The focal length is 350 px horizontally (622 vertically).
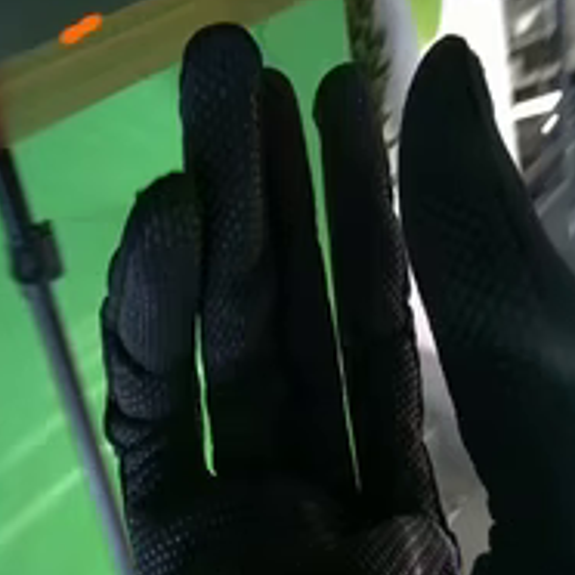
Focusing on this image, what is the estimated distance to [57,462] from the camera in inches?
39.28

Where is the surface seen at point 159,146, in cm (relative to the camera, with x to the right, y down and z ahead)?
(-39.1, -24.2, 107.9)

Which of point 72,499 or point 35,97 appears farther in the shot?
point 72,499

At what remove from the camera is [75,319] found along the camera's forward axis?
0.995m

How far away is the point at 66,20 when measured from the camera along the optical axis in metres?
0.188

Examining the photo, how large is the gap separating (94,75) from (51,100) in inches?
1.27

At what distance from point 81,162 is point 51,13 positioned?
0.936 meters

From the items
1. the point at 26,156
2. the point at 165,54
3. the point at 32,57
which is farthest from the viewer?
the point at 26,156

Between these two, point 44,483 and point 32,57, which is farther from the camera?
point 44,483

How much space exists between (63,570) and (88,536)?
79mm

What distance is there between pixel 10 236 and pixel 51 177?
2.554 ft

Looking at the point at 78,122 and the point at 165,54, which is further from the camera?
the point at 78,122

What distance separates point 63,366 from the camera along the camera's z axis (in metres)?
0.327

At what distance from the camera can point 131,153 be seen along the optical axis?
1046mm

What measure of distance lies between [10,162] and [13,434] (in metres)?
0.866

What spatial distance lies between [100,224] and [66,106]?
0.809 metres

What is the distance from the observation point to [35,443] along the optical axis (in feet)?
3.197

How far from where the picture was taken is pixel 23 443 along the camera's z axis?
963mm

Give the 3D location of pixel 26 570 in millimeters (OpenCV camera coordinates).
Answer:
(-728, 444, 981)

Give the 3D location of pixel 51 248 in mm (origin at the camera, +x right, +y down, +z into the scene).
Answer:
(-213, -19, 319)

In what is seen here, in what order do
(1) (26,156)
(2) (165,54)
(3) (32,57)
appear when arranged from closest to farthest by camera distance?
(3) (32,57)
(2) (165,54)
(1) (26,156)

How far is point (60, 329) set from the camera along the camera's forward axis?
1.074 feet

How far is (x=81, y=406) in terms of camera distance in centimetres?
33.6
